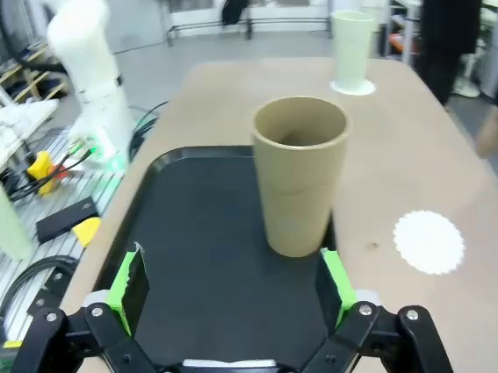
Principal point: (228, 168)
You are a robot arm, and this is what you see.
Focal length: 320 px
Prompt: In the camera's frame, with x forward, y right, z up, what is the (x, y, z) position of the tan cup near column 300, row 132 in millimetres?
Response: (312, 73, 38)

